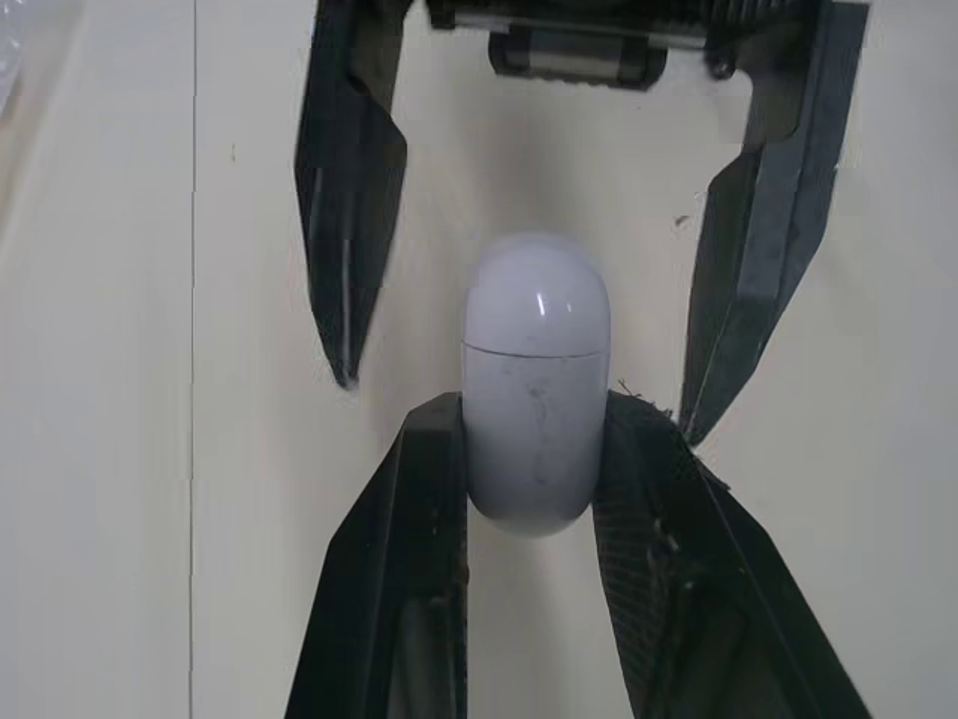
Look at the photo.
* **the earbud case at (x=538, y=391) width, estimated:** 20 mm
* **the earbud case at (x=538, y=391) depth estimate:** 76 mm
* **the earbud case at (x=538, y=391) len:** 43 mm
